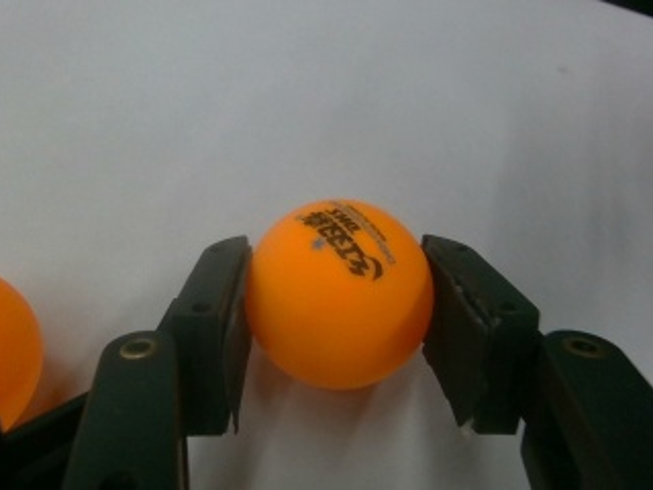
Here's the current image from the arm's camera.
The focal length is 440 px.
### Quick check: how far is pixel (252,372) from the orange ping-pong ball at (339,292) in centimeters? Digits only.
5.1

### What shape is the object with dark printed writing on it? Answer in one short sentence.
It is round, like a sphere.

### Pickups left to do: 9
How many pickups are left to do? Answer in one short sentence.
There are 9 pickups left to do.

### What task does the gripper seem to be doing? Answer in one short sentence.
It seems to be grasping a ball to pick it up.

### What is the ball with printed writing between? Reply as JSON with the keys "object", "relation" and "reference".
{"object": "ball with printed writing", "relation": "between", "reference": "gripper fingers"}

